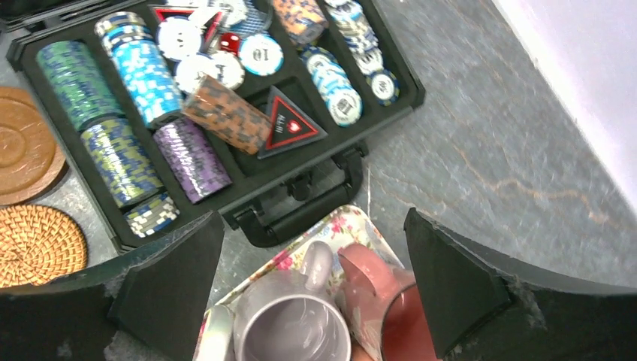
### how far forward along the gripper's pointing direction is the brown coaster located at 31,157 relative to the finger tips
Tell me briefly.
12.4 cm or so.

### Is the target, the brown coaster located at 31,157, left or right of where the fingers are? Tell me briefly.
Should be left.

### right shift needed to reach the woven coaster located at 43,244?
no

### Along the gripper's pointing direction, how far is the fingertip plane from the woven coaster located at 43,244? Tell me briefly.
Around 6.1 cm to go.

